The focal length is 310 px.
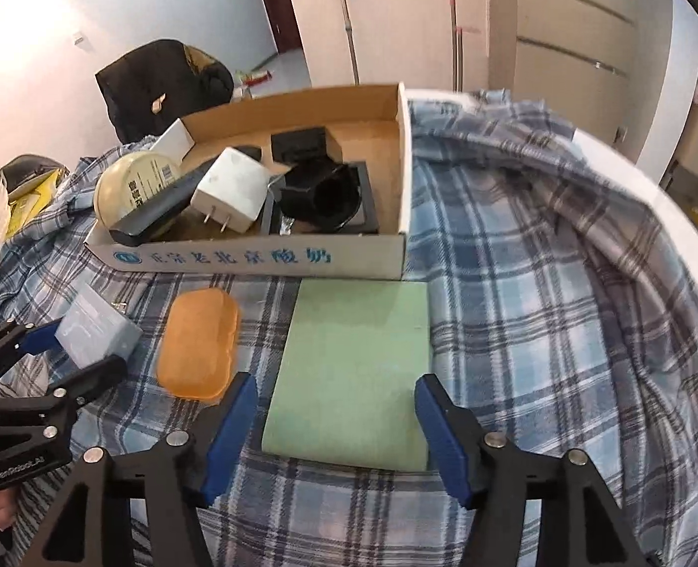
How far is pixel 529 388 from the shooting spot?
0.407ft

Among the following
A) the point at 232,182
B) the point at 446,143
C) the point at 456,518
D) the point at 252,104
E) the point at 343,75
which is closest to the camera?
the point at 456,518

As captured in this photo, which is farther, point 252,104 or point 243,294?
point 252,104

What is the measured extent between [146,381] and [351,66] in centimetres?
165.0

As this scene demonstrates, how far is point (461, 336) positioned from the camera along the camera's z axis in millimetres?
143

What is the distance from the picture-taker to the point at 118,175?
16.2 centimetres

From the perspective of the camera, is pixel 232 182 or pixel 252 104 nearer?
pixel 232 182

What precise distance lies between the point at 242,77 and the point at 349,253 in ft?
10.94

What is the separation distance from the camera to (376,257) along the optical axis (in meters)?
0.15

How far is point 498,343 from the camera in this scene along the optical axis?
140 millimetres

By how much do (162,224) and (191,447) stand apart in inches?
6.02

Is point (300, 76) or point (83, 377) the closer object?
point (83, 377)

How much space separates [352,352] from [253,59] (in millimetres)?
3994

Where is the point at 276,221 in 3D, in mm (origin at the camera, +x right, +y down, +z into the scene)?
(-45, -39, 187)

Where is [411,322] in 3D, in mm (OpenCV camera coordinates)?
(31, 19, 149)

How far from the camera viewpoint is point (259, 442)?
0.416 ft

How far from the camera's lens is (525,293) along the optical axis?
154 millimetres

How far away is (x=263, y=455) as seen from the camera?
0.403ft

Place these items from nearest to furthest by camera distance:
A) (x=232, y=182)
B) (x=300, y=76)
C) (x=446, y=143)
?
1. (x=232, y=182)
2. (x=446, y=143)
3. (x=300, y=76)

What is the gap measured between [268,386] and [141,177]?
0.17 meters

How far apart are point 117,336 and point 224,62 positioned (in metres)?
3.38

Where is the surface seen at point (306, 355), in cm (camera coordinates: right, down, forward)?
(-2.0, 3.4, 14.4)

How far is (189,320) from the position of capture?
0.479 ft
